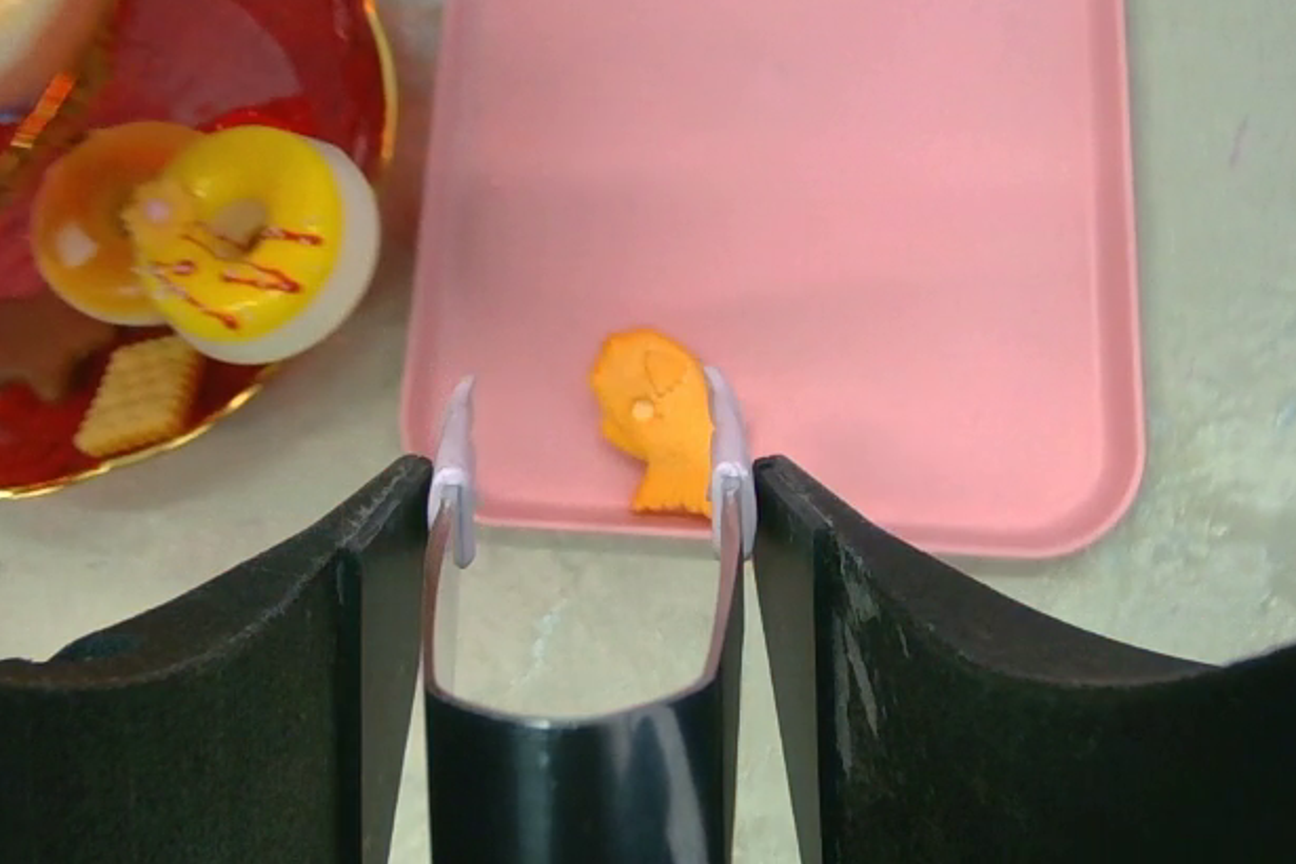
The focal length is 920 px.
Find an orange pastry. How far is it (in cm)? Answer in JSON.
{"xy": [650, 386], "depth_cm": 27.5}
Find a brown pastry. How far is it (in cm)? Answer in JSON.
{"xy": [49, 336], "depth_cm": 30.1}
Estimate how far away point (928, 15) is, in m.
0.303
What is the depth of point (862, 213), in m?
0.292
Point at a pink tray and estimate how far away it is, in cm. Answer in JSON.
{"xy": [780, 154], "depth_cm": 29.9}
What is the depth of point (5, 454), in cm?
27.8
